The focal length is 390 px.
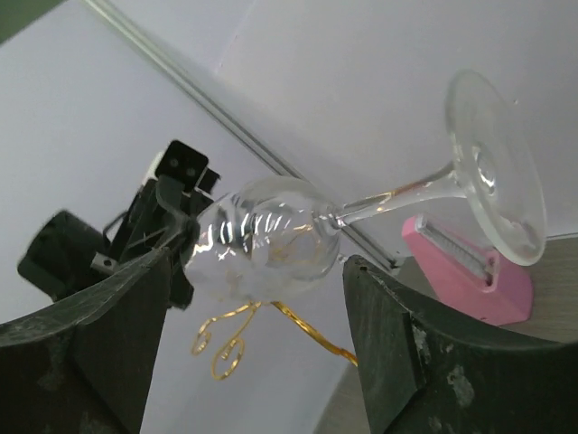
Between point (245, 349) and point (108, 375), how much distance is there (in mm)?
760

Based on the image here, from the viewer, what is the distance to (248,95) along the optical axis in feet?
2.609

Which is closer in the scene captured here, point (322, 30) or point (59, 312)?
point (59, 312)

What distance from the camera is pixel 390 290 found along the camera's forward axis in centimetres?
10.5

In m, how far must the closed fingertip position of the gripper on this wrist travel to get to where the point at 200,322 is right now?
0.678

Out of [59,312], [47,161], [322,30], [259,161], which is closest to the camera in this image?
[59,312]

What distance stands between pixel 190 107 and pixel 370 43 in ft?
1.436

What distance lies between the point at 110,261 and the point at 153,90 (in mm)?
636

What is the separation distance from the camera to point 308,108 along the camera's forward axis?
73.3 cm

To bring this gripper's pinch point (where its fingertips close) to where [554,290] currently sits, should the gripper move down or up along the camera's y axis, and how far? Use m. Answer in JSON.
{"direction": "down", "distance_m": 0.086}

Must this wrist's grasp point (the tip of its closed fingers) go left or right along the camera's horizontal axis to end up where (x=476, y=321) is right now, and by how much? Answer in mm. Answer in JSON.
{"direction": "right", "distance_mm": 54}

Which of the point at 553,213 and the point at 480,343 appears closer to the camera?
the point at 480,343

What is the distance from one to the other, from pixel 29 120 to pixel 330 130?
1.855 ft

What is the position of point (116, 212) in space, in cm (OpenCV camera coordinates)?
(-33.7, -1.0, 73.8)

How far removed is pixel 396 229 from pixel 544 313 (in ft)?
1.178

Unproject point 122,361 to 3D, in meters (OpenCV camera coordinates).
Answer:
(-0.043, 0.037, 0.096)

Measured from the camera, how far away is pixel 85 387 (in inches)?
3.00

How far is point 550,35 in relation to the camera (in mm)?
441

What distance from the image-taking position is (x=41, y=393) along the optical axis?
6.1cm

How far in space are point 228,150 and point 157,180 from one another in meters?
0.540

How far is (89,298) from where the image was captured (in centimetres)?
9.4

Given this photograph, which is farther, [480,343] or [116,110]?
[116,110]

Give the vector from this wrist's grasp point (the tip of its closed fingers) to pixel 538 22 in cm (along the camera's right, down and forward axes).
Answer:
(28.2, -22.8, 28.8)

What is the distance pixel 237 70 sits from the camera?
0.754 metres

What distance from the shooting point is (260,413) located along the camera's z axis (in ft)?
2.625

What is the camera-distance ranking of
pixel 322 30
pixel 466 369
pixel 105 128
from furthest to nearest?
pixel 105 128 > pixel 322 30 > pixel 466 369

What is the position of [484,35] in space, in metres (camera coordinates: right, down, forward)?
(0.231, -0.215, 0.476)
